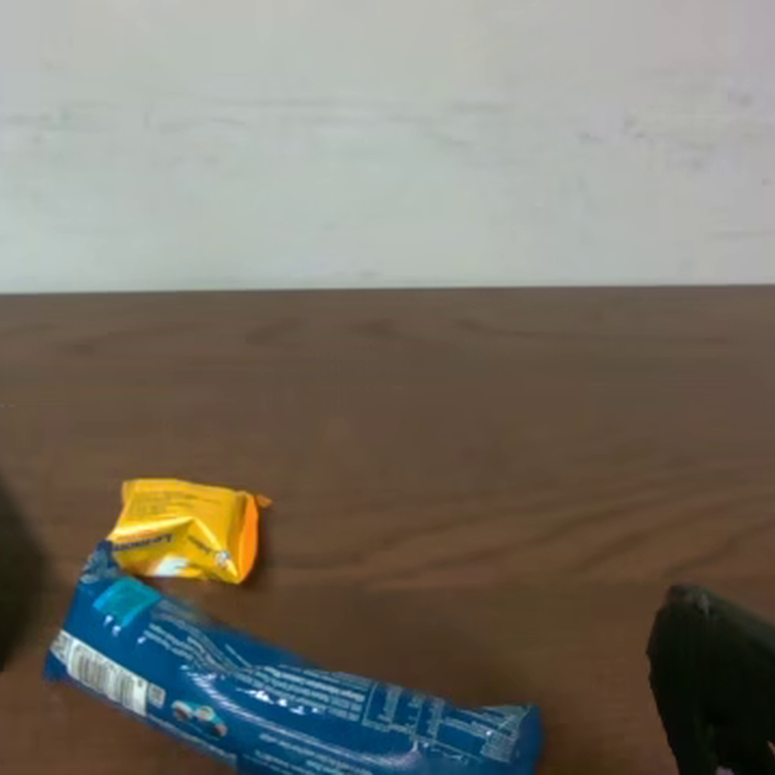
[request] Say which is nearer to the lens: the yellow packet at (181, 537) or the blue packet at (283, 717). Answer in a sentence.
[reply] Of the yellow packet at (181, 537) and the blue packet at (283, 717), nearest the camera position is the blue packet.
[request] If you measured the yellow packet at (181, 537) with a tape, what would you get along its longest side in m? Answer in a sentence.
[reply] In the real world, the longest dimension of the yellow packet at (181, 537) is about 0.061 meters.
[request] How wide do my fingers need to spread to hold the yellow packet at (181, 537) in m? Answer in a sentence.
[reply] From the image, the width of the yellow packet at (181, 537) is estimated at 0.041 meters.
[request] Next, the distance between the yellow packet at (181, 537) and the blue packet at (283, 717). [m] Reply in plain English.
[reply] Straight-line distance, the yellow packet at (181, 537) to the blue packet at (283, 717): 0.106 meters.
